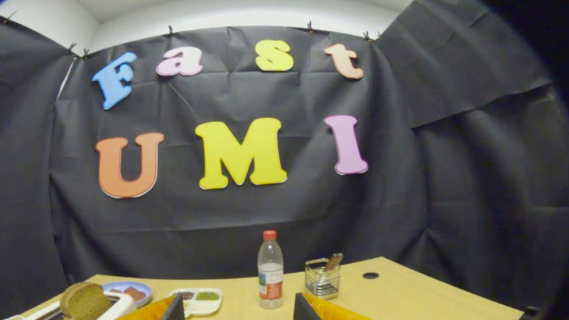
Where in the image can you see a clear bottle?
(270, 271)

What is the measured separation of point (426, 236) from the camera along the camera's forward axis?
3.222 ft

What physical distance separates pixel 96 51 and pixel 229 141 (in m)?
1.101

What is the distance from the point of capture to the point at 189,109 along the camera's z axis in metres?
0.927

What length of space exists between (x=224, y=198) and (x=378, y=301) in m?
0.701

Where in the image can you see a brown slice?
(85, 305)

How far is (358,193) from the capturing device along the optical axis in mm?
1016

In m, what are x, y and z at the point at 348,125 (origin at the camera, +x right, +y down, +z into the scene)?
(0.311, -0.196, 1.068)

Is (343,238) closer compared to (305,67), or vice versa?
(343,238)

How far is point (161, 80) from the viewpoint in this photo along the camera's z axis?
925 millimetres

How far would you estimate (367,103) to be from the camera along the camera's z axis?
1096 mm

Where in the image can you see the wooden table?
(423, 305)

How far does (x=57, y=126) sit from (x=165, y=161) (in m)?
0.624

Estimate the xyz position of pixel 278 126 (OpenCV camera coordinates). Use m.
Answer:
(-0.021, -0.172, 1.007)

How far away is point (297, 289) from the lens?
588mm

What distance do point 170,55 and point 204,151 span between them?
65.5 cm

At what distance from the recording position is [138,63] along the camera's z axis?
90.9 centimetres

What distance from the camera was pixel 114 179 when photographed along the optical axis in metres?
0.758

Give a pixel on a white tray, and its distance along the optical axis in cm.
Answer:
(199, 306), 43.8 cm

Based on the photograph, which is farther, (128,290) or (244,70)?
(244,70)

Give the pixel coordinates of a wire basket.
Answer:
(322,278)

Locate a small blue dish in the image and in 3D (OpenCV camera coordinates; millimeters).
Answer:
[132, 289], at (-447, 434, 464)

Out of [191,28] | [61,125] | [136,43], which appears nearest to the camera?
[61,125]
